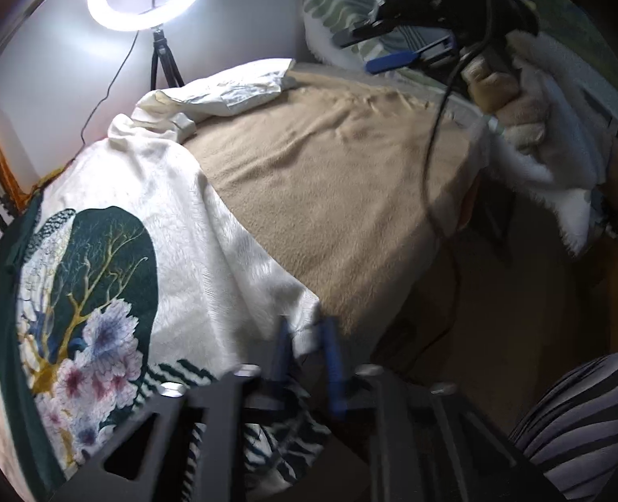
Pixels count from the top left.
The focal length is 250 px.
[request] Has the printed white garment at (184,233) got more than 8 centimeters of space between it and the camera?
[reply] Yes
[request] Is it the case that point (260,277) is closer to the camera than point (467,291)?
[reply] Yes
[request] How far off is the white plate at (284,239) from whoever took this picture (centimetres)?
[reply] White plate not found
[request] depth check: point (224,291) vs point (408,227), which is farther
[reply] Point (408,227)
